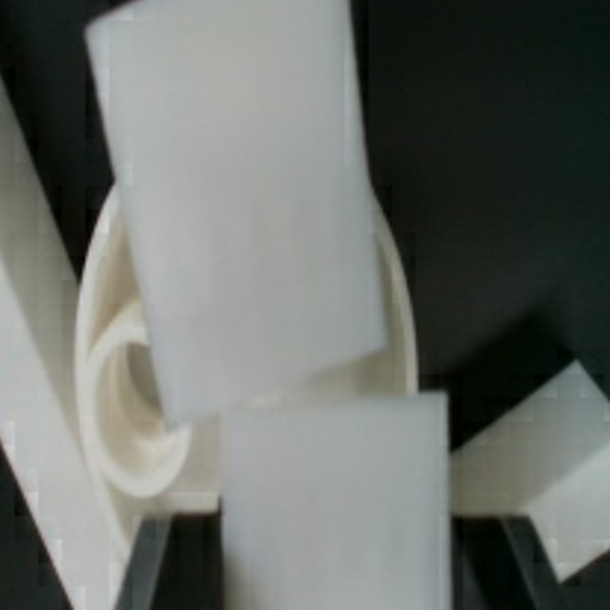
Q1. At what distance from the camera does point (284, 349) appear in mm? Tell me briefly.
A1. About 101 millimetres.

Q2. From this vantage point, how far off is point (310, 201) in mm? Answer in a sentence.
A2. I'd estimate 97 millimetres.

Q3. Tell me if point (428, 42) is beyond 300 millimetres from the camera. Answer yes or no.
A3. no

